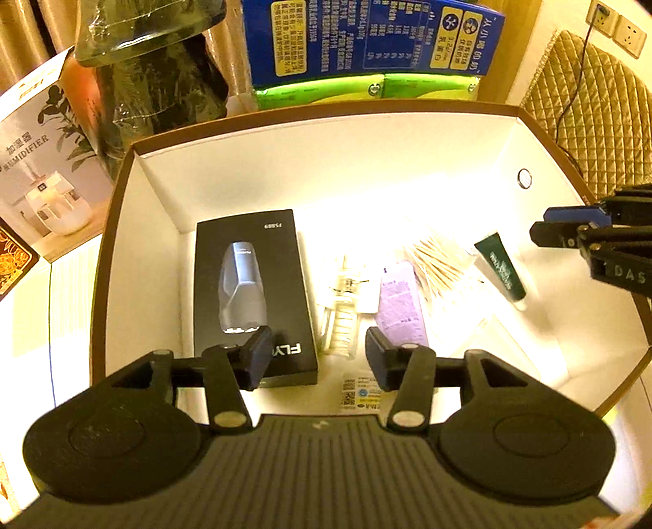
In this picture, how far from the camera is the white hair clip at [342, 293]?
20.6 cm.
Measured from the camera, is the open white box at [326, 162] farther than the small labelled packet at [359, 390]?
Yes.
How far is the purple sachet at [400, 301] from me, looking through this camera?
22.9 cm.
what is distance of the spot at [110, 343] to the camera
12.3 cm.
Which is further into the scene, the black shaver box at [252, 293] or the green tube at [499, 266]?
The green tube.
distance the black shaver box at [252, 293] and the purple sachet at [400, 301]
11.3 cm.
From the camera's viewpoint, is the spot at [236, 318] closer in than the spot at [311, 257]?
Yes.
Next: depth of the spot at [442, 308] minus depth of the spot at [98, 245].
-3.8 cm.
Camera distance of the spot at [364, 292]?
20.7 cm.
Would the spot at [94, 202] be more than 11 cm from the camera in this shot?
Yes.
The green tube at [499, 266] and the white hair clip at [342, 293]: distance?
14.7 cm.
